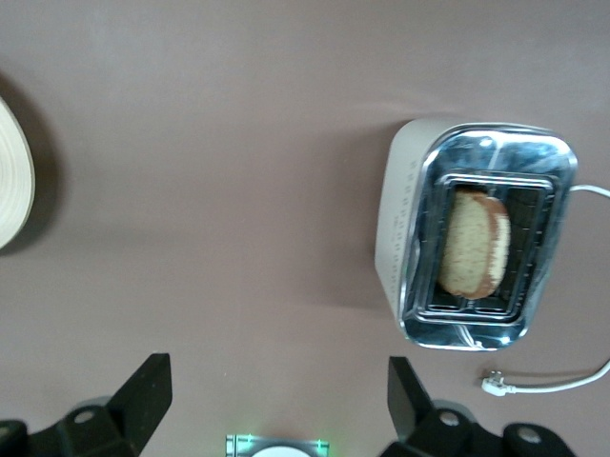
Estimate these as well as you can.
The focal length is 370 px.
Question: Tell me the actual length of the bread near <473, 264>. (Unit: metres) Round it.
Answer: about 0.10 metres

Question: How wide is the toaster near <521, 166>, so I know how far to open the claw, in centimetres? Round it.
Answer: about 21 centimetres

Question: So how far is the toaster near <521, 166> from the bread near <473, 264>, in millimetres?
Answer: about 103 millimetres

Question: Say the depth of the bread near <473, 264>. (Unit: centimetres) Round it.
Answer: about 35 centimetres

